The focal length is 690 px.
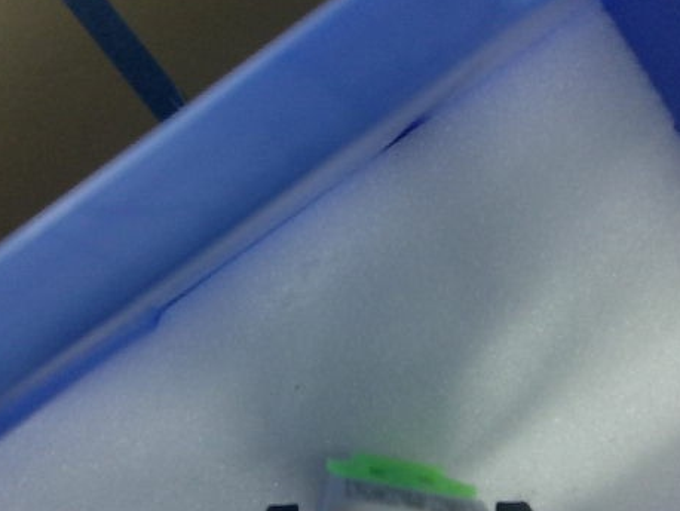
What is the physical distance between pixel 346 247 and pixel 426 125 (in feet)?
0.134

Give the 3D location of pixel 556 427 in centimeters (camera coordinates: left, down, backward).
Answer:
(-6.4, 5.1, -20.0)

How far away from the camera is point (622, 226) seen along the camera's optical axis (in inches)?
7.76

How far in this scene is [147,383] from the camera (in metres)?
0.195

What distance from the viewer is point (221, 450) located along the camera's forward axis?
19.7cm

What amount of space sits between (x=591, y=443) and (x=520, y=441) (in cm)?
2.1

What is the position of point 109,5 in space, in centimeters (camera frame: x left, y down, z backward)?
(6.4, -7.0, -19.6)

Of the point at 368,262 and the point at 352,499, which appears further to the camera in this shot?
the point at 368,262

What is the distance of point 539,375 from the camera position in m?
0.199

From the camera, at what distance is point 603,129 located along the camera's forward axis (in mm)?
195

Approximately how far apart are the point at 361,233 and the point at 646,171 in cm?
8.3

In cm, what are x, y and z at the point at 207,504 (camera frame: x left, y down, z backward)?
(3.9, 7.2, -19.7)

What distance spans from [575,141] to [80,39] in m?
0.142

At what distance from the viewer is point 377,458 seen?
0.635 ft

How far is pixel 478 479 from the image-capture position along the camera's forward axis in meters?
0.199

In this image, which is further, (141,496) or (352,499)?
(141,496)

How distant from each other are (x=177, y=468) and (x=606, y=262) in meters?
0.138

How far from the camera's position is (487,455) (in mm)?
199

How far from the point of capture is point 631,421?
0.658 feet

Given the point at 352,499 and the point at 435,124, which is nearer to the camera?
the point at 352,499

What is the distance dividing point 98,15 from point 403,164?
0.311ft
